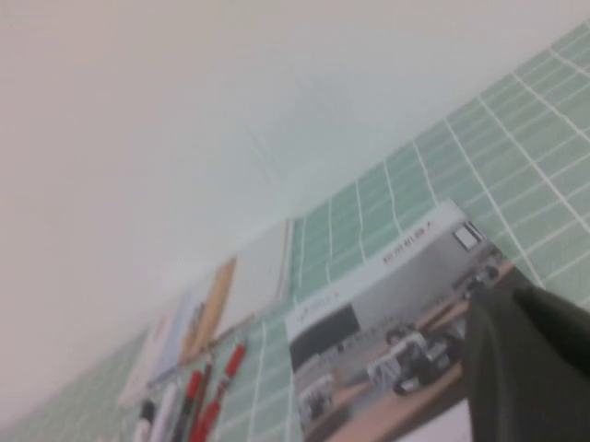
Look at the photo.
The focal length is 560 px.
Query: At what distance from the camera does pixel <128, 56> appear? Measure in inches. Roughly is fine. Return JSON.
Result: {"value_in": 28}
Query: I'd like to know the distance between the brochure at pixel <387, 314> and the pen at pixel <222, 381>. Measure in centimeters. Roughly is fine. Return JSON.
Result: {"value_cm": 23}
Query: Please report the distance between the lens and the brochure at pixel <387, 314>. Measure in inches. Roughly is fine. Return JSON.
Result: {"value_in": 19}
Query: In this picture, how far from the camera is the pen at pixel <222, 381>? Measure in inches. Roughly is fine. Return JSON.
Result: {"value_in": 24}
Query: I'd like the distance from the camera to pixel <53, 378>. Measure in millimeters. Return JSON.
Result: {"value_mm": 1015}
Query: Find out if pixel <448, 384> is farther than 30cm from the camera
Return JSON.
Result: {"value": true}
